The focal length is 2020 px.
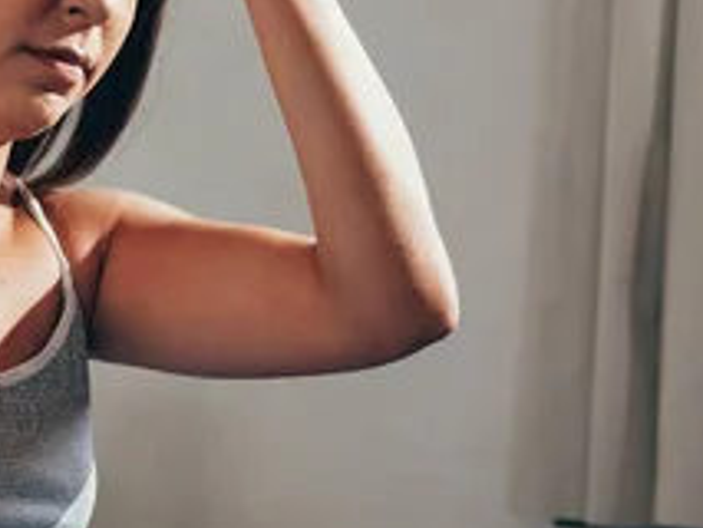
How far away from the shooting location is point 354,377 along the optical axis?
106 inches

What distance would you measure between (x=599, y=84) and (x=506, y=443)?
0.47 metres

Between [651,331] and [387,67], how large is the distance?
524mm

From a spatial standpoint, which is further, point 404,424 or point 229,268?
point 404,424

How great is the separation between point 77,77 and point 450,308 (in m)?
0.31

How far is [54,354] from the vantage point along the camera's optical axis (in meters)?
1.28

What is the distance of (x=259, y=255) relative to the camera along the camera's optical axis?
1408mm

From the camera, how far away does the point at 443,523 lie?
2.61 meters

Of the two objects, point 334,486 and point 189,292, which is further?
point 334,486

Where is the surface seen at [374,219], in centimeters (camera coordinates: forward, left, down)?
(131, -1, -3)

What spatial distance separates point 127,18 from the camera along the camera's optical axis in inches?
50.1

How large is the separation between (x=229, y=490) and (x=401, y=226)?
147cm

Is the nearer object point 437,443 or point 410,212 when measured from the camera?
point 410,212

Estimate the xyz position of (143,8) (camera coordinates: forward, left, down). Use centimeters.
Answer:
(140, 14, -18)

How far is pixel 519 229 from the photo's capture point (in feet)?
8.47

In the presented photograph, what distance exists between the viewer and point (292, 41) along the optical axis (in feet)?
4.22

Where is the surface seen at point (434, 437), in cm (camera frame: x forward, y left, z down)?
(262, -11, 22)

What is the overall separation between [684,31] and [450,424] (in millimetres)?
590

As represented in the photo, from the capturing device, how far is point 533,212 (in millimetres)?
2499

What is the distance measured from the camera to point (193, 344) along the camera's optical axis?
1438 mm

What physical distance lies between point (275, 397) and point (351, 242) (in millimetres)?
1416
